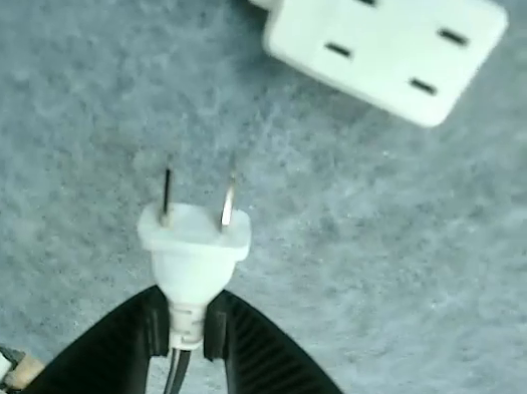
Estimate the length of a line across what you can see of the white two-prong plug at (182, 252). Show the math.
Physical size ~ 2.5 cm
Edge pixels: (138, 230), (230, 277)
Size in the image = sqrt((230 - 138)**2 + (277 - 230)**2) = 103 px
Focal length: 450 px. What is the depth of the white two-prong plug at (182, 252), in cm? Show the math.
Depth = focal length * physical size / size in the image = 450 * 2.5 / 103 = 10.9 cm
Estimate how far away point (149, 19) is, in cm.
13.1
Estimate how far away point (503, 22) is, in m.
0.102
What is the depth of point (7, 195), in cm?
17.7
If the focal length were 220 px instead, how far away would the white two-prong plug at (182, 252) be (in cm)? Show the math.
Depth = focal length * physical size / size in the image = 220 * 2.5 / 103 = 5.3 cm
